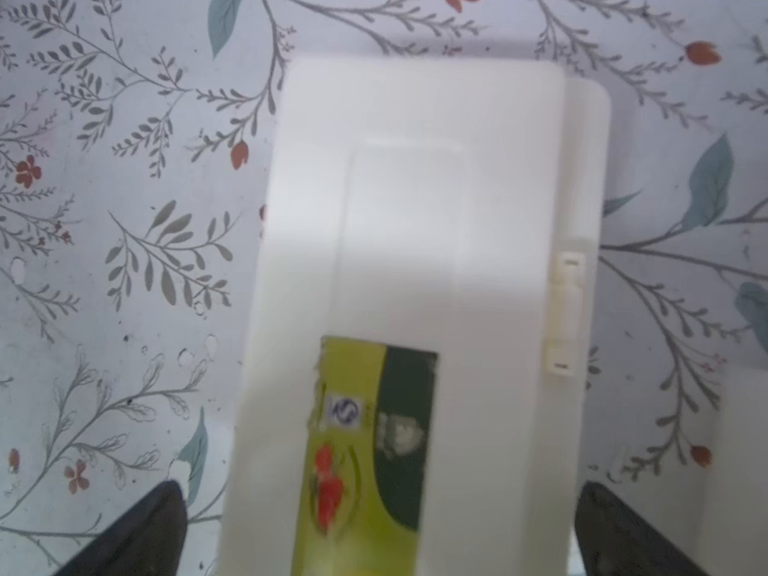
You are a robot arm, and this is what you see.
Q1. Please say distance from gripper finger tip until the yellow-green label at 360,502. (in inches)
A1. 0.3

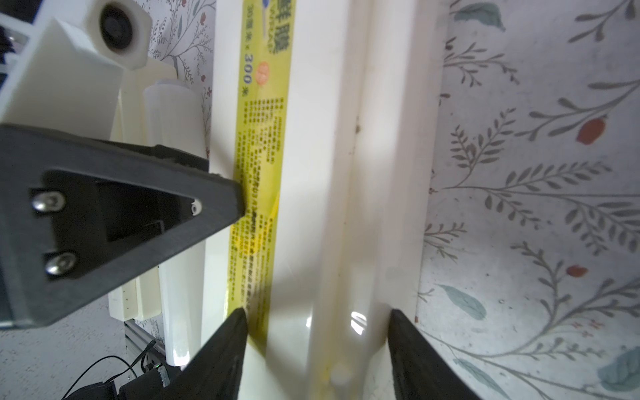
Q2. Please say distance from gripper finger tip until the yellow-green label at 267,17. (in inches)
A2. 4.7

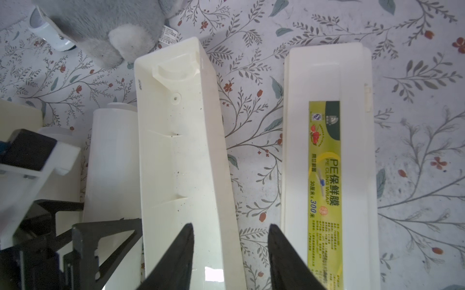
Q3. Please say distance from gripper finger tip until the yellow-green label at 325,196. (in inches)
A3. 4.5

